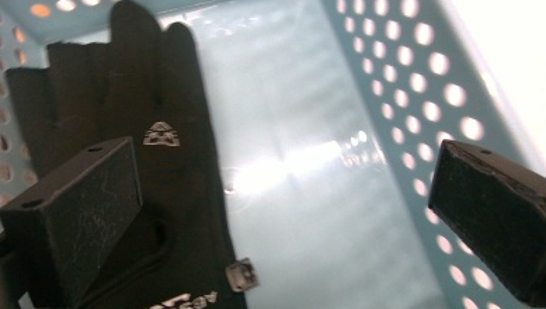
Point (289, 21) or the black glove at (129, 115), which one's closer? The black glove at (129, 115)
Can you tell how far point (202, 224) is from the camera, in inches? 5.9 inches
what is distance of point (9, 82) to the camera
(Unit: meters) 0.157 meters
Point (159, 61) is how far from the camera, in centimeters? 16.1 centimeters
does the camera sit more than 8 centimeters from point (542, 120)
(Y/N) Y
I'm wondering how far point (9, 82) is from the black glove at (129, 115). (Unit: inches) 2.8 inches
